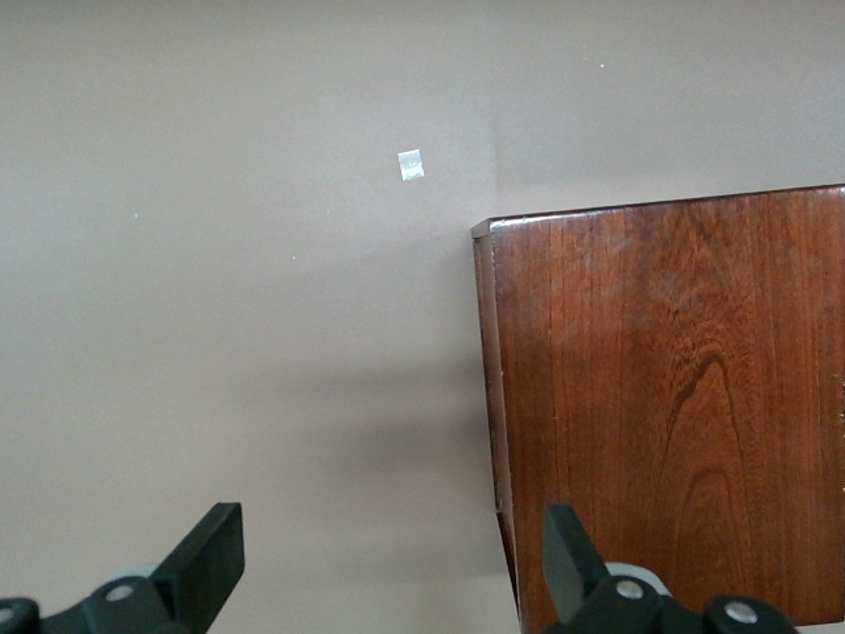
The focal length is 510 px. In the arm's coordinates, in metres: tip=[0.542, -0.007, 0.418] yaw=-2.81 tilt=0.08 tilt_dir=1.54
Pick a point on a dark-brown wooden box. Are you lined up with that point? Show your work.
Dark-brown wooden box: pixel (664, 337)
Spot straight below the gripper: (428, 315)
Gap right in the image: about 0.178 m
Gap up in the image: about 0.014 m (as if seen from straight overhead; perspective puts the point's pixel below the landing spot)
Image right, in the arm's axes = (cos(yaw), sin(yaw)) = (cos(-2.81), sin(-2.81)) = (-0.946, -0.326)
Image up, in the arm's axes = (-sin(yaw), cos(yaw)) = (0.326, -0.946)
Move = gap right * image right + gap up * image up = 0.178 * (-0.946, -0.326) + 0.014 * (0.326, -0.946) = (-0.164, -0.071) m
Goal = tip + move = (0.542, -0.007) + (-0.164, -0.071) = (0.378, -0.078) m
Distance to move = sqrt((-0.164)^2 + (-0.071)^2) = 0.179 m
Lined up (within 0.02 m)? 0.179 >= 0.02, so no
